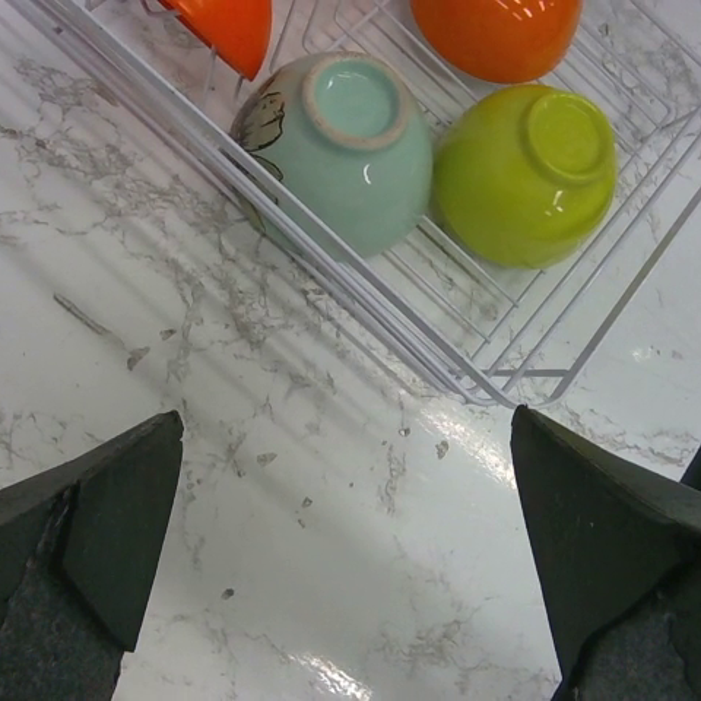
Operator: What lateral correction lines the TCP up with the orange bowl near <497, 40>? Give it in m. A rough figure will do.
Robot: Best guess: 0.09 metres right.
Operator: How deep is the orange bowl near <497, 40> relative to the fingertips, in the gripper's pointing direction? Give it in m. A rough figure will do.
Robot: Roughly 0.29 metres.
